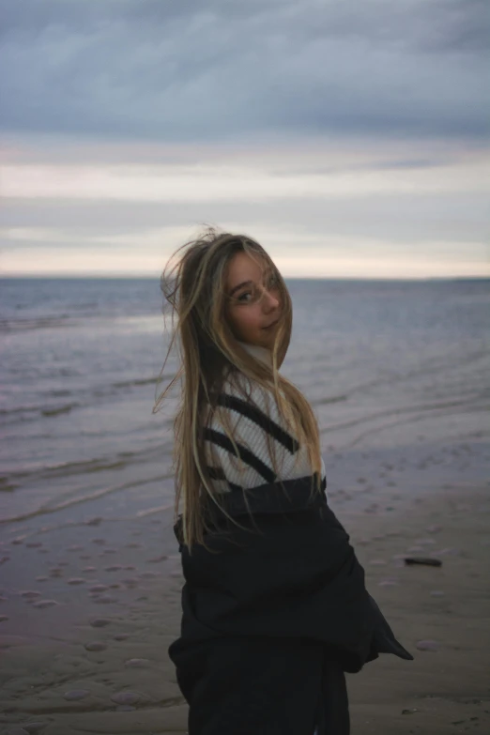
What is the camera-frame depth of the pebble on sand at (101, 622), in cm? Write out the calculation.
Opposite edges: (90, 623), (110, 623)
Real size parallel to the image plane ≈ 11.4 cm
Apparent size = 110 − 90 = 20 px
Focal length ≈ 860 px
Distance = focal length × real size ÷ apparent size = 860 × 11.4 ÷ 20 = 490.2 cm
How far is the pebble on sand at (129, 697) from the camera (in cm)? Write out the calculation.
Opposite edges: (111, 697), (147, 699)
Real size parallel to the image plane ≈ 16.3 cm
Apparent size = √((147 − 111)² + (699 − 697)²) = 36 px
Distance = focal length × real size ÷ apparent size = 860 × 16.3 ÷ 36 = 389.4 cm
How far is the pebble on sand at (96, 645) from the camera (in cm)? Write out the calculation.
Opposite edges: (84, 647), (106, 645)
Real size parallel to the image plane ≈ 12.0 cm
Apparent size = √((106 − 84)² + (647 − 645)²) = 22 px
Distance = focal length × real size ÷ apparent size = 860 × 12.0 ÷ 22 = 469.1 cm
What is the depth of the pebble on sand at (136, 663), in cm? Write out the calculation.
Opposite edges: (125, 663), (150, 663)
Real size parallel to the image plane ≈ 12.5 cm
Apparent size = 150 − 125 = 25 px
Distance = focal length × real size ÷ apparent size = 860 × 12.5 ÷ 25 = 430.0 cm
